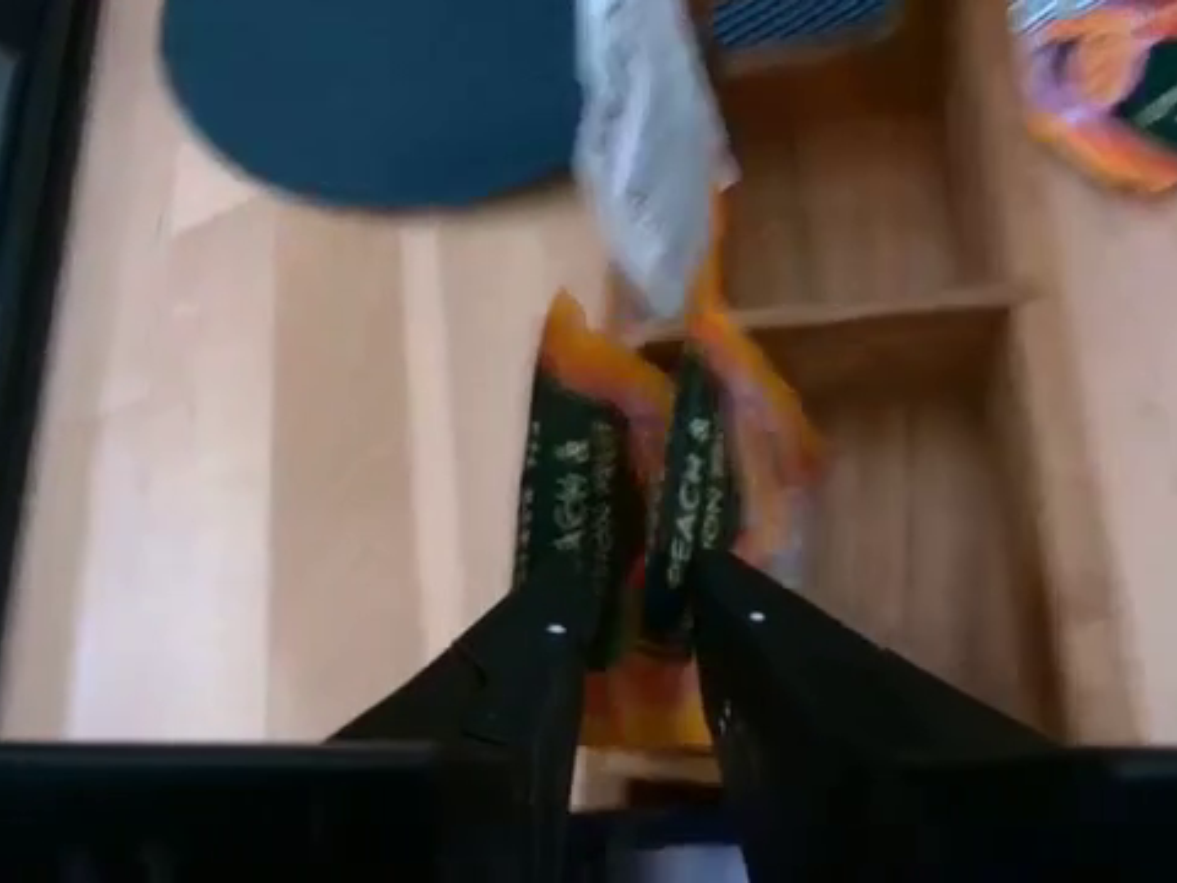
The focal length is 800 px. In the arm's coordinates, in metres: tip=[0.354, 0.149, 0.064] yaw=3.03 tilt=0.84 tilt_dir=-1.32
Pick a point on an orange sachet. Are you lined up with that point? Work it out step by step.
Orange sachet: pixel (636, 494)
Spot straight below the gripper: (646, 587)
Offset right in the image ≈ -0.002 m
Offset up in the image ≈ 0.014 m
Image right, in the arm's axes = (cos(yaw), sin(yaw)) = (cos(3.03), sin(3.03)) = (-0.994, 0.111)
Image up, in the arm's axes = (-sin(yaw), cos(yaw)) = (-0.111, -0.994)
Move = offset right × image right + offset up × image up = -0.002 × (-0.994, 0.111) + 0.014 × (-0.111, -0.994) = (0.000, -0.014) m
Target = tip + move = (0.354, 0.149) + (0.000, -0.014) = (0.354, 0.135) m
Distance to move = √(0.000² + (-0.014)²) = 0.014 m
Lined up (within 0.02 m)? 0.014 < 0.02, so yes
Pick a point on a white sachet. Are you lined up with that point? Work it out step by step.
White sachet: pixel (646, 136)
Spot straight below the gripper: (646, 587)
Offset right in the image ≈ 0.002 m
Offset up in the image ≈ 0.084 m
Image right, in the arm's axes = (cos(yaw), sin(yaw)) = (cos(3.03), sin(3.03)) = (-0.994, 0.111)
Image up, in the arm's axes = (-sin(yaw), cos(yaw)) = (-0.111, -0.994)
Move = offset right × image right + offset up × image up = 0.002 × (-0.994, 0.111) + 0.084 × (-0.111, -0.994) = (-0.011, -0.083) m
Target = tip + move = (0.354, 0.149) + (-0.011, -0.083) = (0.343, 0.066) m
Distance to move = √((-0.011)² + (-0.083)²) = 0.084 m
Lined up (within 0.02 m)? 0.084 ≥ 0.02, so no
